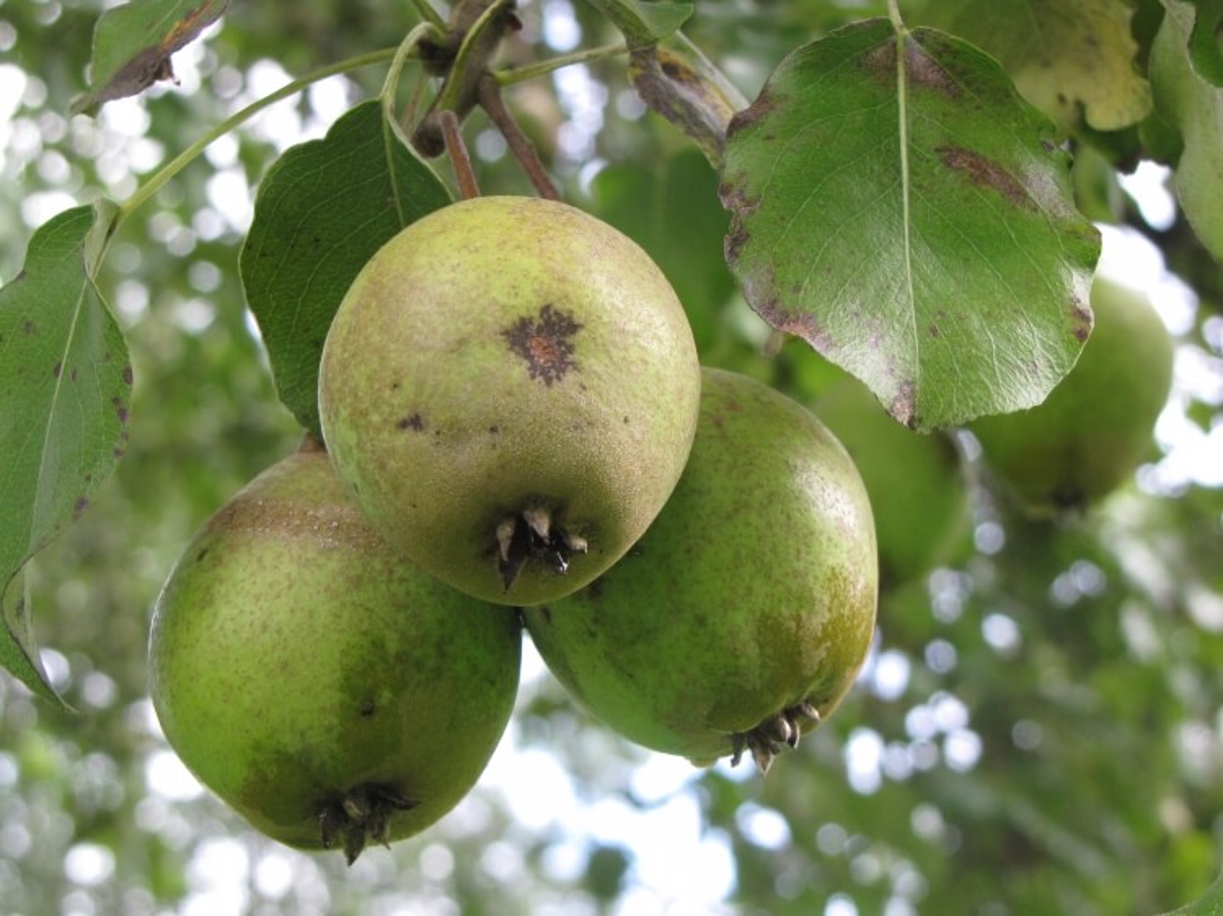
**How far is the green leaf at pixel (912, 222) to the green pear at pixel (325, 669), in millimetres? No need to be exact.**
112 mm

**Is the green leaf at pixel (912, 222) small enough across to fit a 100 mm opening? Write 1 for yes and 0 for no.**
1

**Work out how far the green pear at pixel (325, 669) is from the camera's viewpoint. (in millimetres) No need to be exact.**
330 mm

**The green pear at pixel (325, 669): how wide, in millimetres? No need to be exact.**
59 mm

